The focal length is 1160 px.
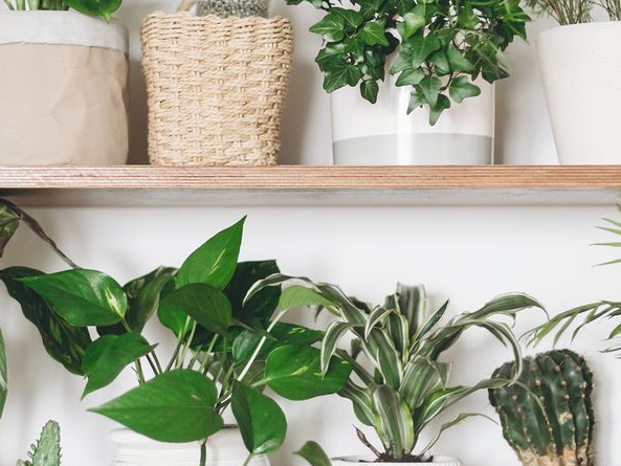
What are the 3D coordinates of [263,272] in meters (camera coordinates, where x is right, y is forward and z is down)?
(-0.05, 1.26, 0.04)

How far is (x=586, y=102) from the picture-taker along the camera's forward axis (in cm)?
122

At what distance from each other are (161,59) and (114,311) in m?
0.27

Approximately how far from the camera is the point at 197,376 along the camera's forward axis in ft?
3.61

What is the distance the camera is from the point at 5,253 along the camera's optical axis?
1.34 metres

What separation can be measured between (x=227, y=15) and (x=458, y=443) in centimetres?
57

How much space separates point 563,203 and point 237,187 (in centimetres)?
43

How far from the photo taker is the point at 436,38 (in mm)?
1153

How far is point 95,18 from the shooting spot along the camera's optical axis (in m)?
1.20

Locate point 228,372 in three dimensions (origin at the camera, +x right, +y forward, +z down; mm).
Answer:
(-83, 1173, 142)

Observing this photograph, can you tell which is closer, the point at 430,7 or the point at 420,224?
the point at 430,7

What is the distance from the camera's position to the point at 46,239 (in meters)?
1.21

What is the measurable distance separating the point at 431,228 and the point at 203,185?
1.15 feet

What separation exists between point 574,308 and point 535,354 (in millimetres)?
81

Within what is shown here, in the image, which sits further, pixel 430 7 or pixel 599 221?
pixel 599 221

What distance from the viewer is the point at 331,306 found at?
118 cm

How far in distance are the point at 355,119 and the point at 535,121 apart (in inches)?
11.3

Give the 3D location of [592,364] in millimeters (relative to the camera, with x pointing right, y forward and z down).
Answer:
(332, 1390, 156)

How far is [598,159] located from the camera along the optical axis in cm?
122

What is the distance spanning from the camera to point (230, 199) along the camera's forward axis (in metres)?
1.29
